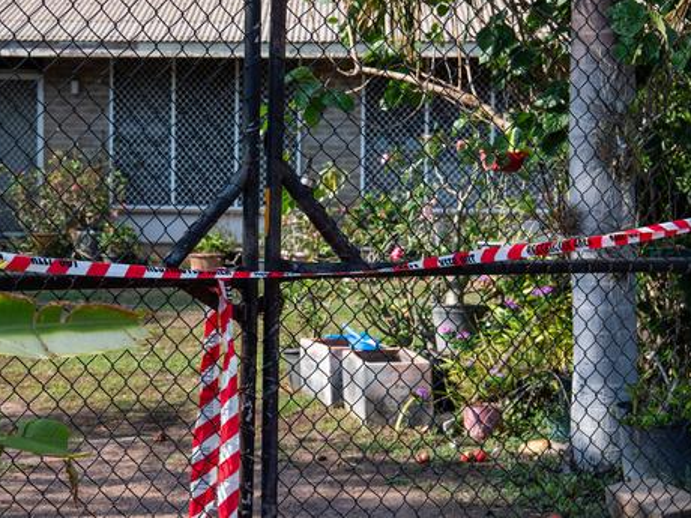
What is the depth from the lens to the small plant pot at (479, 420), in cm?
608.6
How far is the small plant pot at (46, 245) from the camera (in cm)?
965.6
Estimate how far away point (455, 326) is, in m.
6.840
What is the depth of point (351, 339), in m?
6.957
